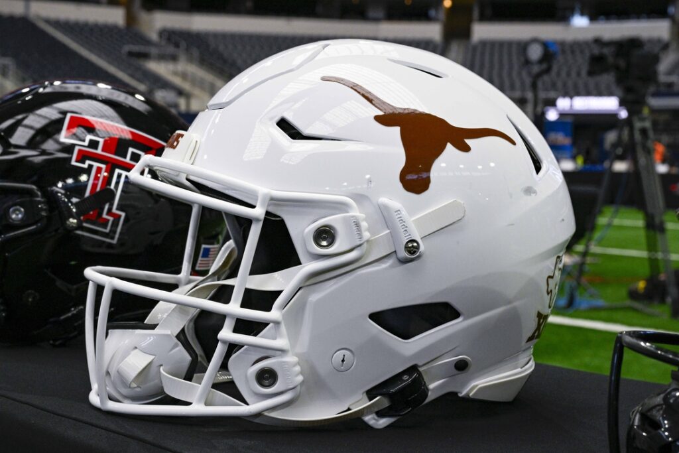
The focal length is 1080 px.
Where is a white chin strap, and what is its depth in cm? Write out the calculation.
Position in the image: (270, 282)
Endpoints: (137, 385), (463, 214)
Size in pixels = √((463 − 137)² + (385 − 214)²) = 368 px
True size ≈ 23.8 cm
Distance = focal length × true size ÷ size in pixels = 1080 × 23.8 ÷ 368 = 69.8 cm
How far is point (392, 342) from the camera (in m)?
0.693
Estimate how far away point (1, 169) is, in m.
0.829
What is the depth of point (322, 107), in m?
0.699
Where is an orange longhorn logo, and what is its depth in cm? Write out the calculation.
Position in the image: (420, 136)
Endpoints: (320, 79), (514, 144)
Size in pixels = √((514 − 320)² + (144 − 79)²) = 205 px
True size ≈ 13.2 cm
Distance = focal length × true size ÷ size in pixels = 1080 × 13.2 ÷ 205 = 69.5 cm
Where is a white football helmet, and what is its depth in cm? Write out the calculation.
Position in the image: (343, 247)
Endpoints: (89, 366), (547, 148)
Size in pixels = √((547 − 89)² + (366 − 148)²) = 507 px
True size ≈ 32.7 cm
Distance = focal length × true size ÷ size in pixels = 1080 × 32.7 ÷ 507 = 69.7 cm
